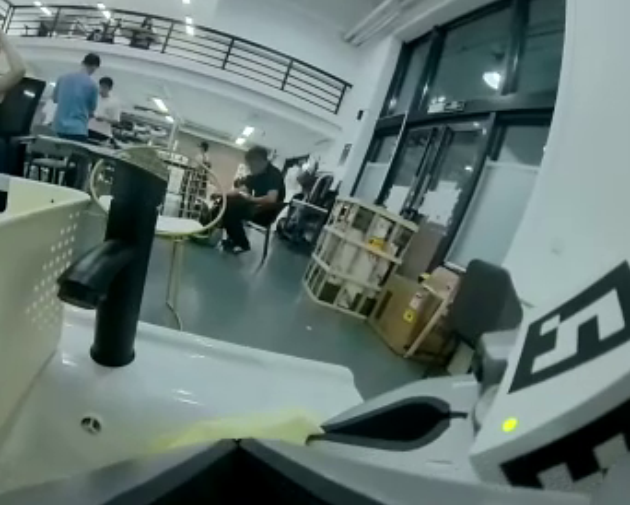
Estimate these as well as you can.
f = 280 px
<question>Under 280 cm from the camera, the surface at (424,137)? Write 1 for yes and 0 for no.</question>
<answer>0</answer>
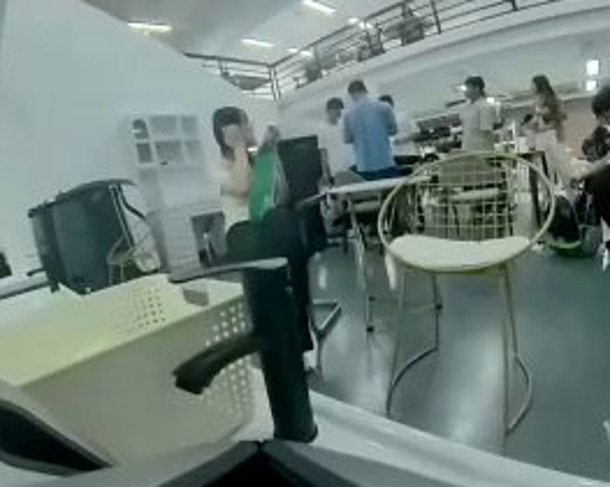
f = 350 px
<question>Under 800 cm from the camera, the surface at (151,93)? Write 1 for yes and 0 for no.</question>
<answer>1</answer>
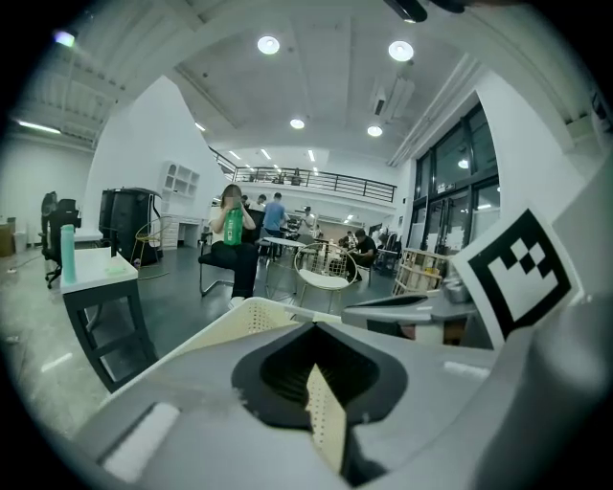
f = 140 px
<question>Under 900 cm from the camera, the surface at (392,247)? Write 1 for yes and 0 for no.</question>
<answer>1</answer>
